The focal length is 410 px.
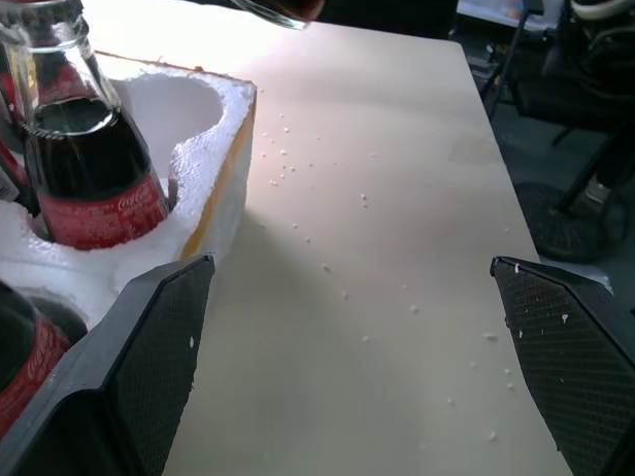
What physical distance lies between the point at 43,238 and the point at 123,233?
0.128 ft

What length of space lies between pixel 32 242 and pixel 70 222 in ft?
0.06

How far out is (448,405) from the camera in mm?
229

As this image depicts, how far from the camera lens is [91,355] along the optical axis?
0.06 m

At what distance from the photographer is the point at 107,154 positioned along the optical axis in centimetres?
15.2

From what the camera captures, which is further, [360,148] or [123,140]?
[360,148]

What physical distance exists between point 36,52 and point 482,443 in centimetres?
26.3

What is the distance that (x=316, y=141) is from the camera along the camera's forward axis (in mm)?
385

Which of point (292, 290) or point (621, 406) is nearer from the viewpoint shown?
point (621, 406)

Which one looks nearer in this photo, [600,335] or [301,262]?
[600,335]

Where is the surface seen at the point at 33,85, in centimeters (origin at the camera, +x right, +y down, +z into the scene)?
(-9.5, -5.1, 13.4)

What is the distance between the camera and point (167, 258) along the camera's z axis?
0.16 metres

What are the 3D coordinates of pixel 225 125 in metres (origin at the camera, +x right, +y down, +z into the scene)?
(-0.051, -0.062, 0.224)

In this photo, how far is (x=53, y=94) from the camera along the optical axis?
0.452 feet

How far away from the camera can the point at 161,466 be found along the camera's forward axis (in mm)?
69

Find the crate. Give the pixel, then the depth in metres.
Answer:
(208, 165), 0.203 metres

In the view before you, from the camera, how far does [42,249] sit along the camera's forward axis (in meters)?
0.16

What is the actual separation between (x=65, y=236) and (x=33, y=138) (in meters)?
0.04

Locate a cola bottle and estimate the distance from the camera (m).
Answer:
[90,185], 0.153 m
